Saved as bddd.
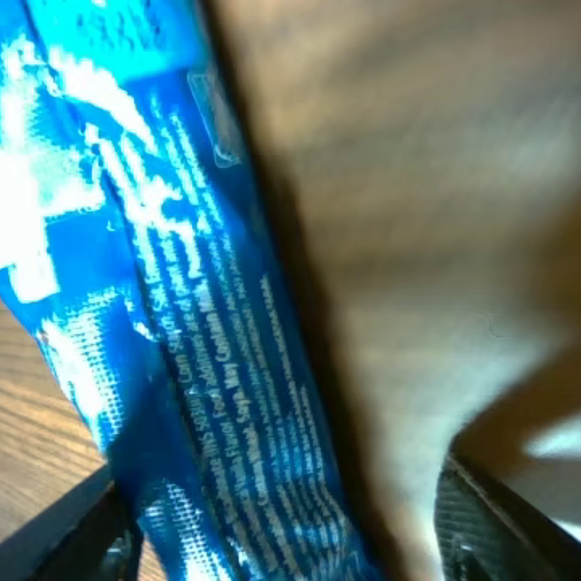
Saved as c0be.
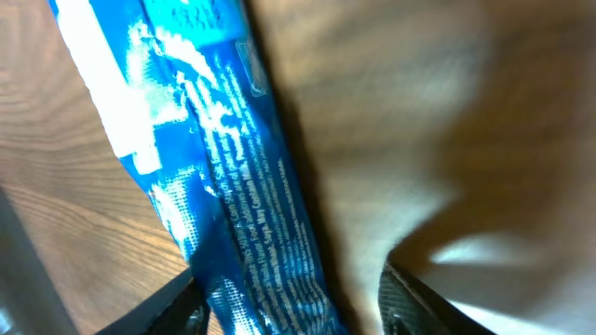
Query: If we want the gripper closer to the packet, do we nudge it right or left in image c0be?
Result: Left
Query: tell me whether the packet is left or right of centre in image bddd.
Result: Left
